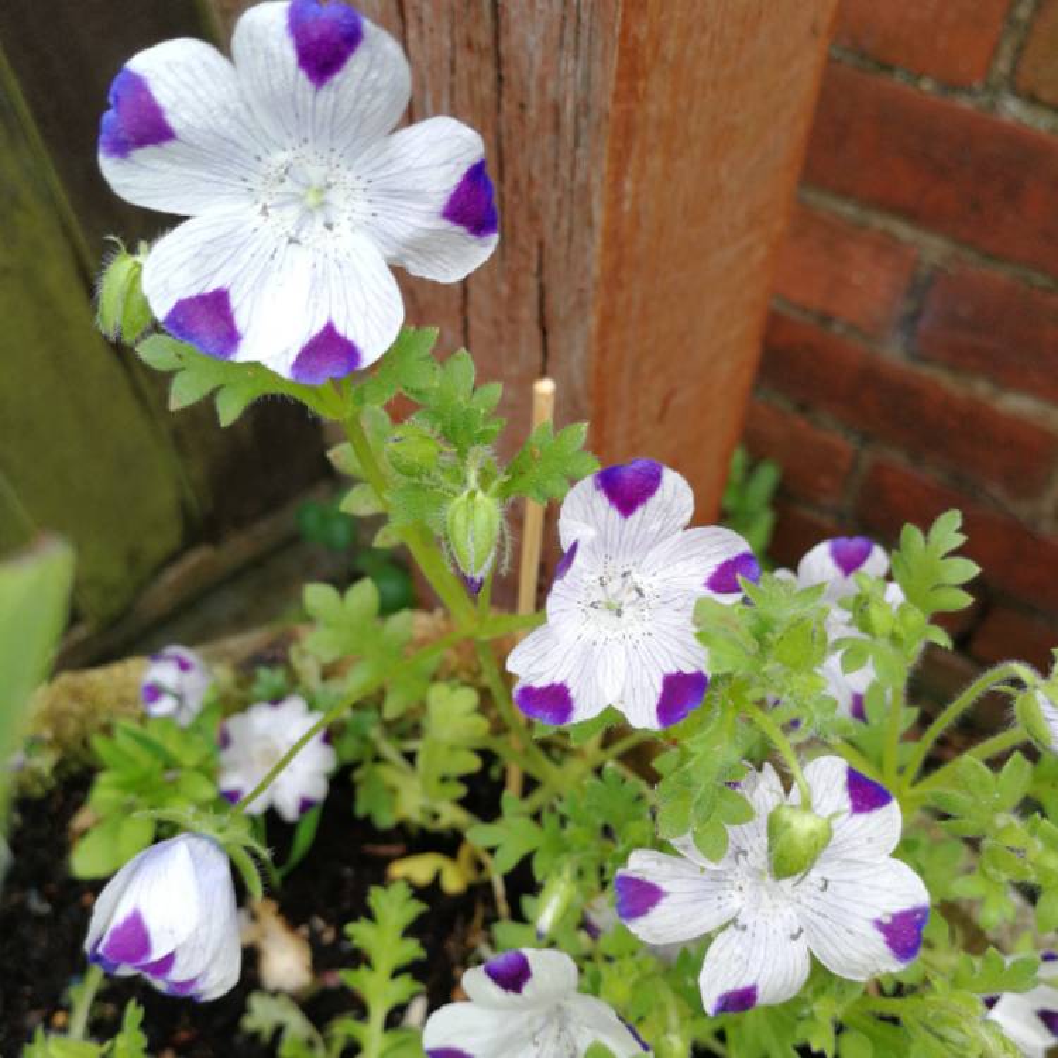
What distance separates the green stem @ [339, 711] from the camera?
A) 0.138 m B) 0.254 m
B
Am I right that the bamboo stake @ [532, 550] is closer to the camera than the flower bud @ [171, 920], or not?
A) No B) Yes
A
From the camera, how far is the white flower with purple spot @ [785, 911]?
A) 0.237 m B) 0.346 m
A
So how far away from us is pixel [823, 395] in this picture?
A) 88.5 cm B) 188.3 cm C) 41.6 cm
C
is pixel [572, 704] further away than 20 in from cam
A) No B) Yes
A
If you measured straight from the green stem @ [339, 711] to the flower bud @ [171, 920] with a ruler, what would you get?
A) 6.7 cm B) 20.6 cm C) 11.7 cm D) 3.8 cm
D
